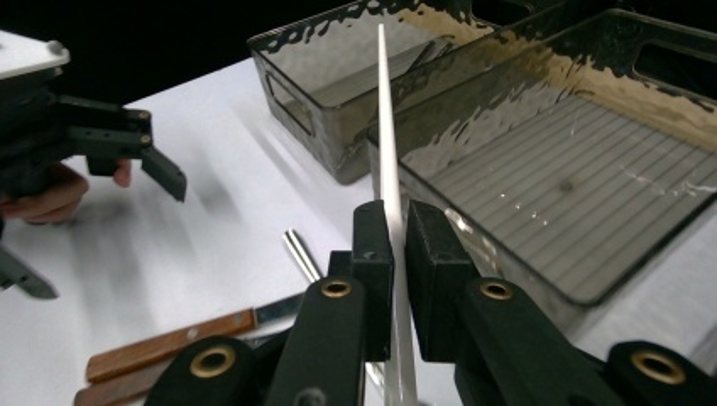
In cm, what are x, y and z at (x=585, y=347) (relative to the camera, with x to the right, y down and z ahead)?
(12.6, 8.0, 20.1)

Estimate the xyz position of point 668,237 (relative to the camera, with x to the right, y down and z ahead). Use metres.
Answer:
(0.132, 0.015, 0.155)

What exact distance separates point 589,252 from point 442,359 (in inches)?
8.30

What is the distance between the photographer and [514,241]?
0.252 m

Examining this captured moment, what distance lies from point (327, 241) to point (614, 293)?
0.584ft

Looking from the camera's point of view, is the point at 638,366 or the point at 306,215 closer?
the point at 638,366

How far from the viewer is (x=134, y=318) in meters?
0.246

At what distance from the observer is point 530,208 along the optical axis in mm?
269

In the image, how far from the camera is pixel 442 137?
281mm

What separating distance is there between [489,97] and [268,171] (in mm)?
197

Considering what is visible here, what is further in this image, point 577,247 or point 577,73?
point 577,73

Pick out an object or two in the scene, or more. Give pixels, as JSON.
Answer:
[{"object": "stick", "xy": [384, 127]}]

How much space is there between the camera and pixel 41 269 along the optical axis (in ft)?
0.930

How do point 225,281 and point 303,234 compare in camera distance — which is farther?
point 303,234

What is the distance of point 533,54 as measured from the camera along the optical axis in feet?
0.934

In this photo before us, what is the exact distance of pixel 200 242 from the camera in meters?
0.285

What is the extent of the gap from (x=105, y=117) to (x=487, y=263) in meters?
0.269

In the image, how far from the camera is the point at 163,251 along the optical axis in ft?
0.929
